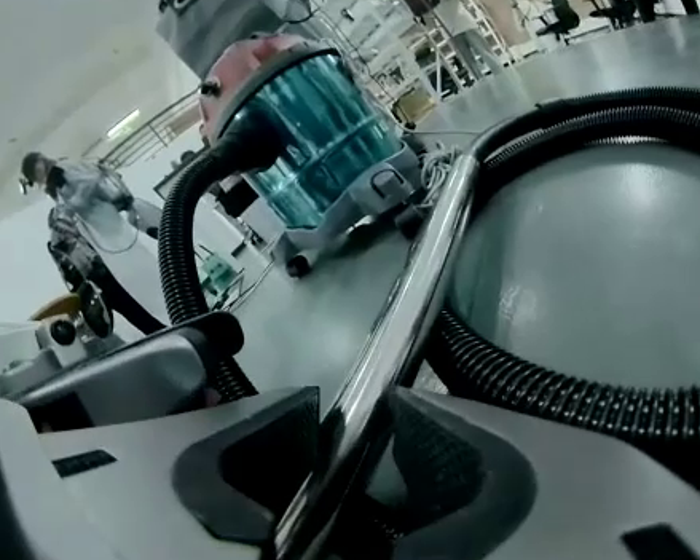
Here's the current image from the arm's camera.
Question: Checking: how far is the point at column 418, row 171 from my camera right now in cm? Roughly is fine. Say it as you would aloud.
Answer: forty centimetres

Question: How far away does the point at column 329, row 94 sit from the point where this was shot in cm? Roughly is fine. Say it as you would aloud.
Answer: thirty-two centimetres

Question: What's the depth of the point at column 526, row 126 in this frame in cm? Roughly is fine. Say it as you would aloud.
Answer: twenty-seven centimetres

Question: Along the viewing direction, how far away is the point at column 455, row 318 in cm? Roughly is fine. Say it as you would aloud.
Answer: eighteen centimetres

